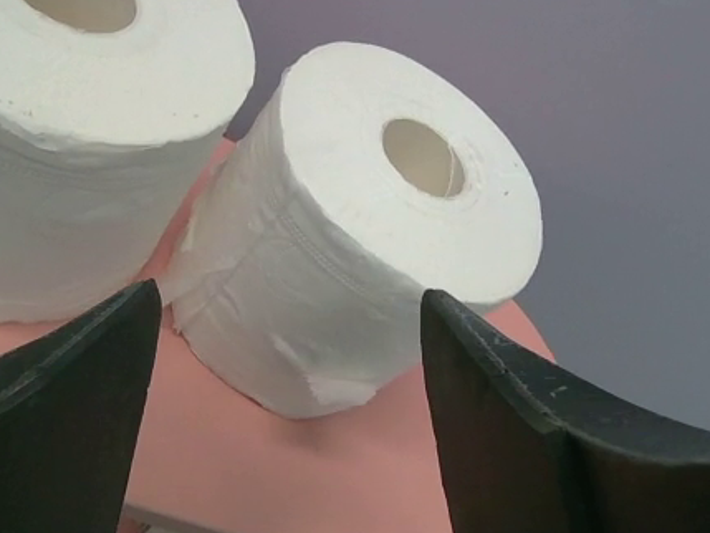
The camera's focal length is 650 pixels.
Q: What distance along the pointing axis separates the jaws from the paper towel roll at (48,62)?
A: 5.2 centimetres ahead.
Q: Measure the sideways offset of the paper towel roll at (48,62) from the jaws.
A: 6.1 centimetres to the left to line up with the paper towel roll at (48,62).
